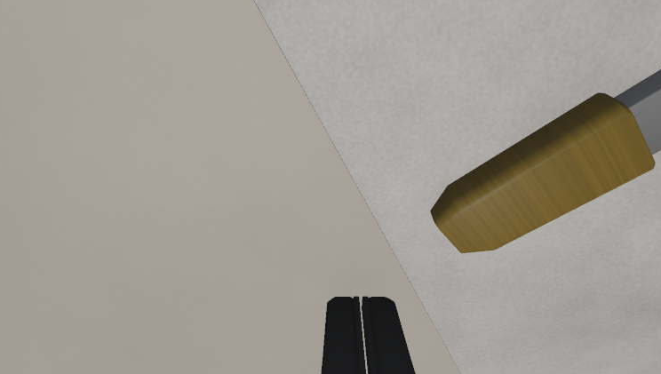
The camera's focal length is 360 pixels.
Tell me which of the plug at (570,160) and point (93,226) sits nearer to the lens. The plug at (570,160)
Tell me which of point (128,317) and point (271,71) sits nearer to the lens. Point (271,71)
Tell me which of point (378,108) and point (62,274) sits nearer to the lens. Point (378,108)
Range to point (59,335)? Around 11 cm
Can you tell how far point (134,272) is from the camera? Around 9 cm
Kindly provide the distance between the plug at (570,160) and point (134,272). Around 10 cm
